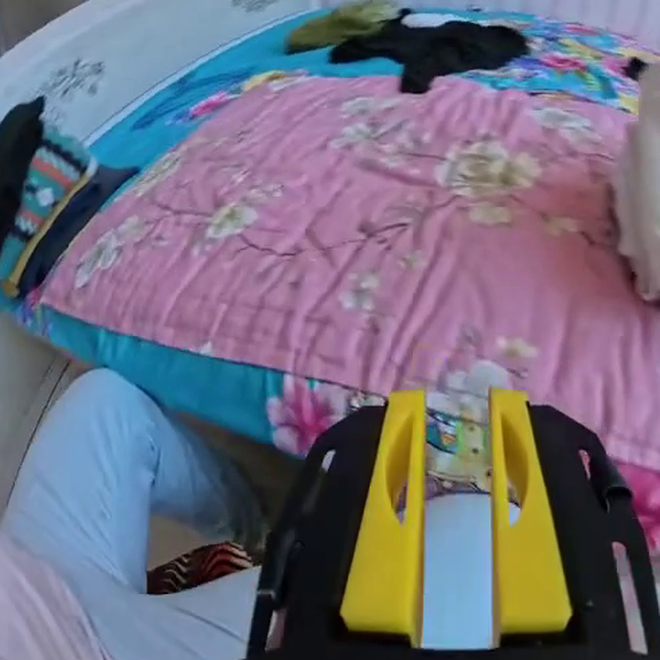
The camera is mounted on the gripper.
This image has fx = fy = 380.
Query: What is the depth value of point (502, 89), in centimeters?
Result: 88.4 centimeters
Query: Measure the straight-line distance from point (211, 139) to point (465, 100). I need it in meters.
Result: 0.672 meters
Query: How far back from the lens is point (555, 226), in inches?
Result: 21.0 inches
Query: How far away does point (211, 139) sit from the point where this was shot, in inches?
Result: 39.7 inches
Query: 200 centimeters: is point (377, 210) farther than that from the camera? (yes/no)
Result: no
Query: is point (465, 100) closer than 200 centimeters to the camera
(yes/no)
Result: yes
